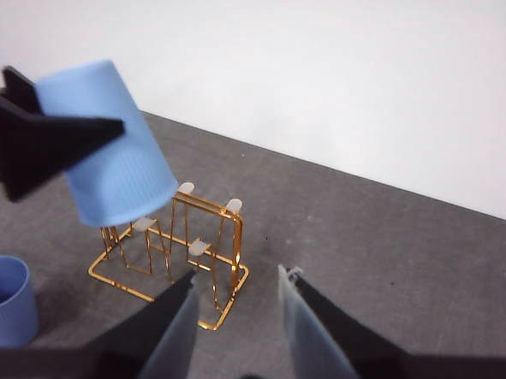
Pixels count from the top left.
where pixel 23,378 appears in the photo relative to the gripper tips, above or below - below
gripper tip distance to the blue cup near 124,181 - 18.0 centimetres
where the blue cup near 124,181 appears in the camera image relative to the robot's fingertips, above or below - above
